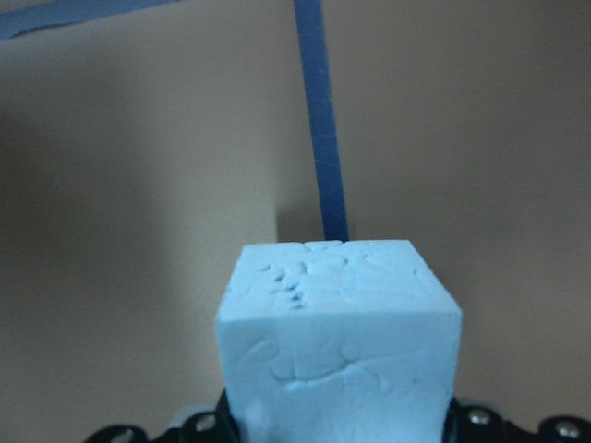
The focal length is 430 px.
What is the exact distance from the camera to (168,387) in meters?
0.205

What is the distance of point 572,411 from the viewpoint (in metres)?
0.185

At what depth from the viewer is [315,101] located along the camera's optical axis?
16.8 centimetres

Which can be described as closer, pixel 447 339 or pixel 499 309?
pixel 447 339

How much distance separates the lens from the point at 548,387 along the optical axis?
18.3cm

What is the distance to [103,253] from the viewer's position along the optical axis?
7.60 inches

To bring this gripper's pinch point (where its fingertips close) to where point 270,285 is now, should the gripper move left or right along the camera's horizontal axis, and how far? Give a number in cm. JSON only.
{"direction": "left", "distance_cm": 2.0}

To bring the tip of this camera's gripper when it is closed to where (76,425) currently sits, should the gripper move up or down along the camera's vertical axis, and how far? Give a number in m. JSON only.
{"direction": "down", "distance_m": 0.046}

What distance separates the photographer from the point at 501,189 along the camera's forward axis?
16.7cm

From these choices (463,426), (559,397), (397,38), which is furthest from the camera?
(559,397)

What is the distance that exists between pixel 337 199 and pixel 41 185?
13.0 cm

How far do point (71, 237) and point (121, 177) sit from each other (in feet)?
0.125

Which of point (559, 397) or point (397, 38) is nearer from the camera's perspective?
point (397, 38)

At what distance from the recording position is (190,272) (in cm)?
19.0

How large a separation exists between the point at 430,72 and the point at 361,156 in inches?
1.57

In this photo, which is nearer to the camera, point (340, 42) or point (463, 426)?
point (463, 426)

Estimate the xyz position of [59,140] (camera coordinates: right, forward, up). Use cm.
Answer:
(-10.2, 18.3, 3.5)

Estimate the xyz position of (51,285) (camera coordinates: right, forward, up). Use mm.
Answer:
(-115, 200, -30)

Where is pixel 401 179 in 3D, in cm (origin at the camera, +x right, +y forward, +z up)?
(4.1, 17.1, 1.7)

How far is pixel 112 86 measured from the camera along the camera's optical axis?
17.6 centimetres

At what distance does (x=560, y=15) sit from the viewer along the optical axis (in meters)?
0.151

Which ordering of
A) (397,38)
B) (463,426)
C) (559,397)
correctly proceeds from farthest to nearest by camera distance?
(559,397)
(397,38)
(463,426)

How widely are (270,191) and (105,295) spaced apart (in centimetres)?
9.2

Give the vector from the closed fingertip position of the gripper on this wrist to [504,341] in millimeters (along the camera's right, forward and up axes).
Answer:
(76, 21, 7)

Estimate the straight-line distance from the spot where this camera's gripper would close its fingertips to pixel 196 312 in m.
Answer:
0.069

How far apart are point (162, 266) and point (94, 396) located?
8.0cm

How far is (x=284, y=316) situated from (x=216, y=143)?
0.310 feet
